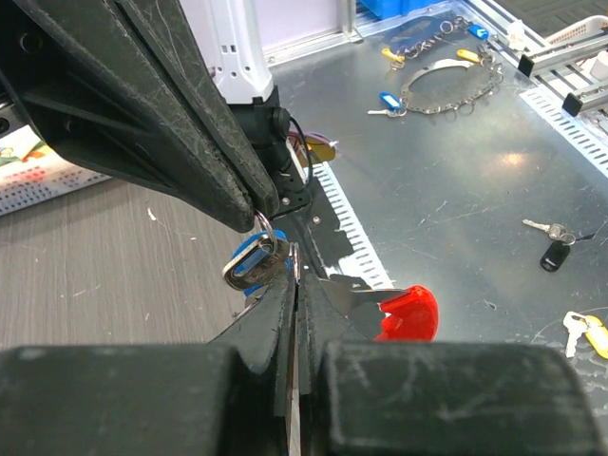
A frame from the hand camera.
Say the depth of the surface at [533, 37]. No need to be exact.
around 73 cm
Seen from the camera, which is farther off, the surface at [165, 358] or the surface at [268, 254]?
the surface at [268, 254]
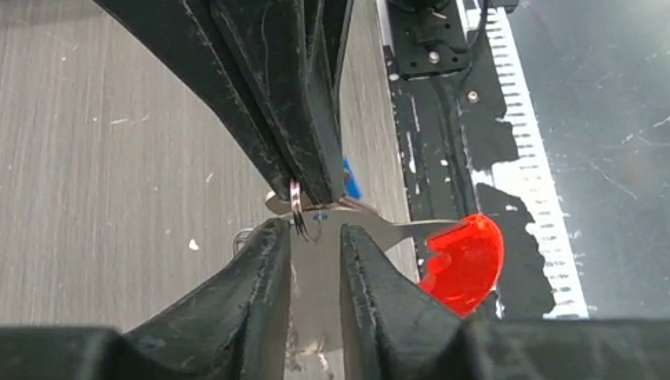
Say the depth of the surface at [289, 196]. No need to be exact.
around 15 cm
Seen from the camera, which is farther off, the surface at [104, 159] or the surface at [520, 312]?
the surface at [104, 159]
